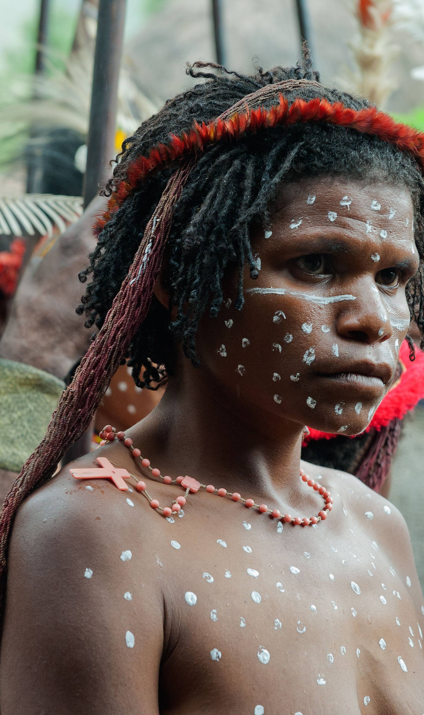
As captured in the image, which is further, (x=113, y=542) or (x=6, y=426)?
(x=6, y=426)

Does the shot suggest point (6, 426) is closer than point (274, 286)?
No

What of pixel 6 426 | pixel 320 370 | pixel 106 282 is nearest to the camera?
pixel 320 370

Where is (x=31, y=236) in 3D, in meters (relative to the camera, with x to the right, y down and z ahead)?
(-0.71, -0.47, 2.73)

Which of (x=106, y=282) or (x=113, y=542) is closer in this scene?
(x=113, y=542)

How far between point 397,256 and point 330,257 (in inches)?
4.8

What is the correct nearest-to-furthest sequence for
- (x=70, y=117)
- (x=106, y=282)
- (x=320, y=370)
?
(x=320, y=370) → (x=106, y=282) → (x=70, y=117)

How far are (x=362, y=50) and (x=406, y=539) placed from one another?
2979 millimetres

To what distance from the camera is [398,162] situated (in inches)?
47.5

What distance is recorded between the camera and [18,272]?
2992 mm

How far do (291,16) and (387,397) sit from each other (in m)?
7.31

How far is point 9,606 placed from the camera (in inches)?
39.7

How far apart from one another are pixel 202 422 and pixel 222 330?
7.2 inches

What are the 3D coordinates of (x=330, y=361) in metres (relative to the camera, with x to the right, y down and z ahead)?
(0.19, 0.01, 1.10)

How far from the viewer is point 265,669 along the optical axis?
3.44 ft

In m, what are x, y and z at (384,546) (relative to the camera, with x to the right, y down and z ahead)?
(0.37, 0.41, 1.49)

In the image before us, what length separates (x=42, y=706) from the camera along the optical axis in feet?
3.03

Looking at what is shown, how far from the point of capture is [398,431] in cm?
222

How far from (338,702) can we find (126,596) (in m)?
0.39

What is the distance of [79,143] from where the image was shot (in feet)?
11.2

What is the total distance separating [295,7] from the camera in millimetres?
3113

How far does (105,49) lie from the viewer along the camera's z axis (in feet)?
6.95

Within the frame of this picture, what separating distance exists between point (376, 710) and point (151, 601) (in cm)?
48
